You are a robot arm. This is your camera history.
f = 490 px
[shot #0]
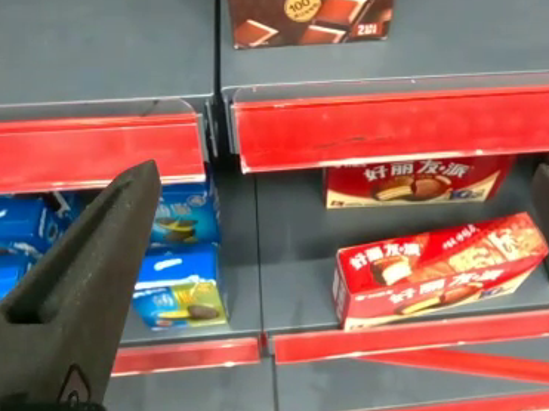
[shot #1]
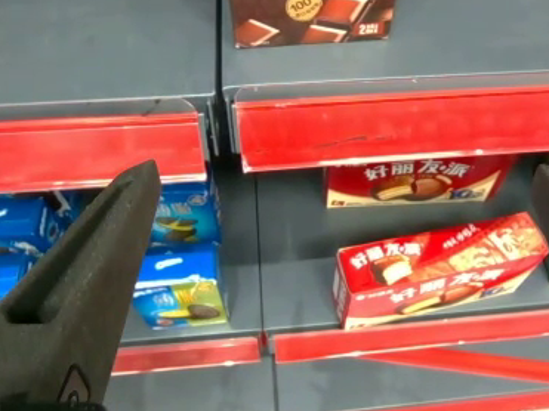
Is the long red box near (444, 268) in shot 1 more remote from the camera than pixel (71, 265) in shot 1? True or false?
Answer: true
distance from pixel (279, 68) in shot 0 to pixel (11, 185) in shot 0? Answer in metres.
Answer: roughly 0.177 m
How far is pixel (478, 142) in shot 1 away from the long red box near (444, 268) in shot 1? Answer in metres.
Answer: roughly 0.284 m
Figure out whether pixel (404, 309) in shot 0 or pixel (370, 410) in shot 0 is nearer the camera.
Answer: pixel (404, 309) in shot 0
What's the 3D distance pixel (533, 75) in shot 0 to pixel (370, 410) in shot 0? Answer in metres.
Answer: roughly 0.769 m
